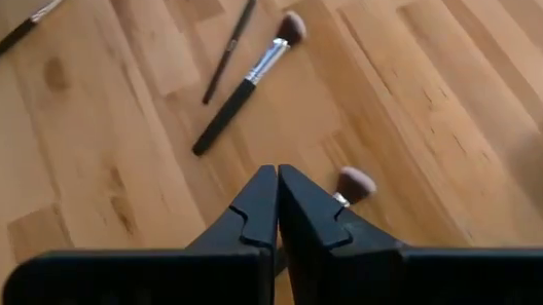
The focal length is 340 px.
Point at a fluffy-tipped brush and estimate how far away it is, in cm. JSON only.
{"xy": [355, 183], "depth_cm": 24.5}
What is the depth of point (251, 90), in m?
0.261
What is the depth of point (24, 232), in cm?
23.8
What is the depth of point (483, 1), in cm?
29.1
